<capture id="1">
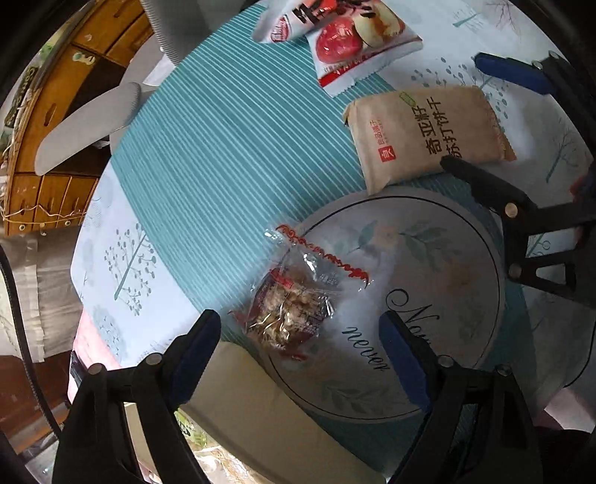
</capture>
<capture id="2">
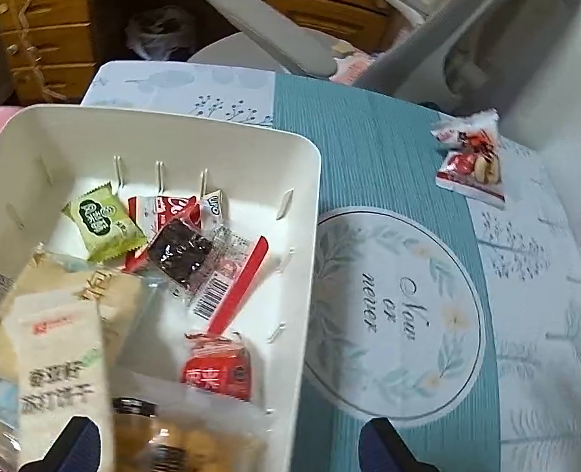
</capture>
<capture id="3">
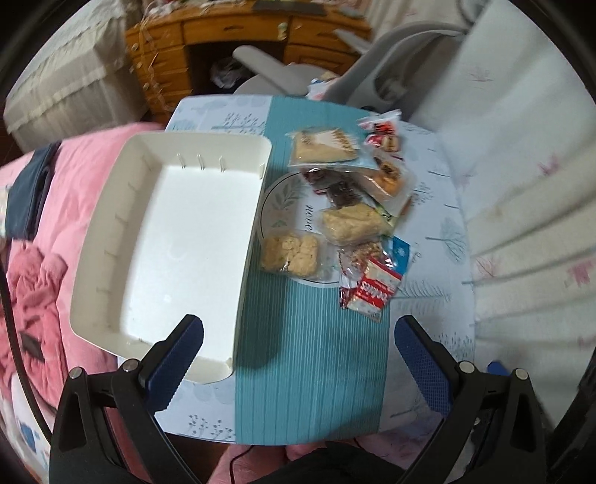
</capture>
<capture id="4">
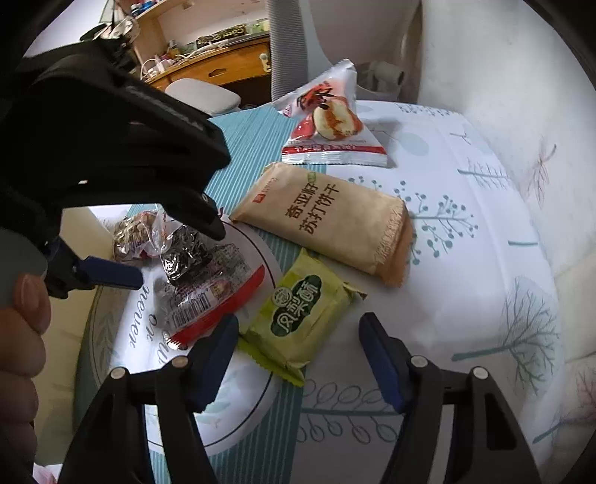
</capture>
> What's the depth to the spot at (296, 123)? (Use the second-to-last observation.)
~404 millimetres.
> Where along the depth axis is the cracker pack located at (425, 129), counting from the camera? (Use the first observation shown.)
~109 millimetres.
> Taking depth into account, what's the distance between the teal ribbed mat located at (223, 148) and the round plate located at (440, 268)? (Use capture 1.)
~172 millimetres.
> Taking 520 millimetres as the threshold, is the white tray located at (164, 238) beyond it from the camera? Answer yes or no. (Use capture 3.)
No.
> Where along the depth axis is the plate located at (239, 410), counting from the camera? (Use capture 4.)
~111 millimetres.
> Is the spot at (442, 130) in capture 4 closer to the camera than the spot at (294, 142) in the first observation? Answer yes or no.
No.
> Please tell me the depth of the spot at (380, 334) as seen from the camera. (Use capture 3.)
~323 millimetres.
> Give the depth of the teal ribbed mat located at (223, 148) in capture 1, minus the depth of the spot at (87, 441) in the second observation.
57 millimetres.
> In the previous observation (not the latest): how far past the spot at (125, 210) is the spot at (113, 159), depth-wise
~154 millimetres.
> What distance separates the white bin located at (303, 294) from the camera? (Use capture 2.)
~234 millimetres.
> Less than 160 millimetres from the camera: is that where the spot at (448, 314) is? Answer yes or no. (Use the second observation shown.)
No.
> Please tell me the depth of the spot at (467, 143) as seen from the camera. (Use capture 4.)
~196 millimetres.
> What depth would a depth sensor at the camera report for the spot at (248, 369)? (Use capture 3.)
~284 millimetres.
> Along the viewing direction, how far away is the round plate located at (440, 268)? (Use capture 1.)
~133 millimetres.
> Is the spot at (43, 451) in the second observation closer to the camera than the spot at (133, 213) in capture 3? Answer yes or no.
Yes.
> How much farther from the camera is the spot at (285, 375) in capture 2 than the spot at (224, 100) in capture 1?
79 millimetres.
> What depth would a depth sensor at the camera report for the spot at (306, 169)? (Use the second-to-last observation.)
~336 millimetres.
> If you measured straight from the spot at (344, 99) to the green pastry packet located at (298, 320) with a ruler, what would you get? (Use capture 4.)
~170 millimetres.
